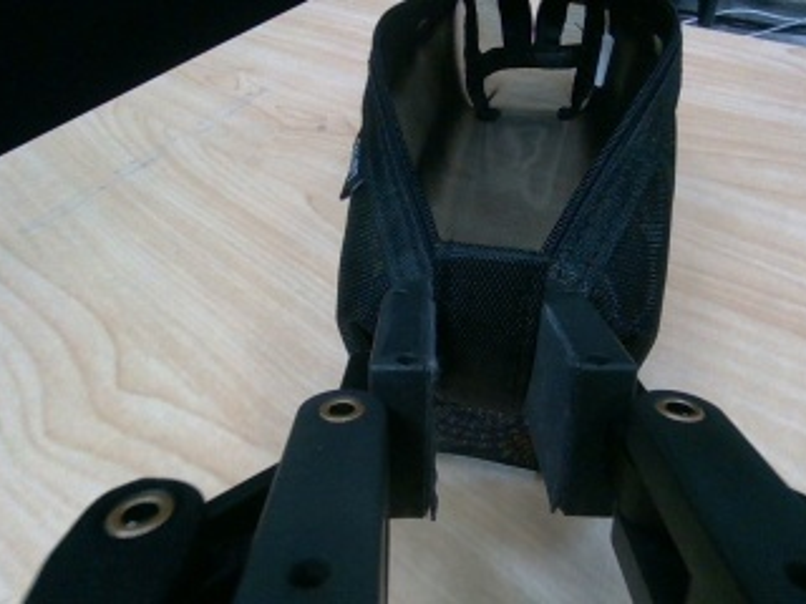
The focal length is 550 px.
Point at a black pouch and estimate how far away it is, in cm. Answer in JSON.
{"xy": [510, 187], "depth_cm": 22.6}
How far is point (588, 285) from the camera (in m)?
0.094
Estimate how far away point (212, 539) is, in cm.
6.2
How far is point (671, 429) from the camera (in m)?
0.067
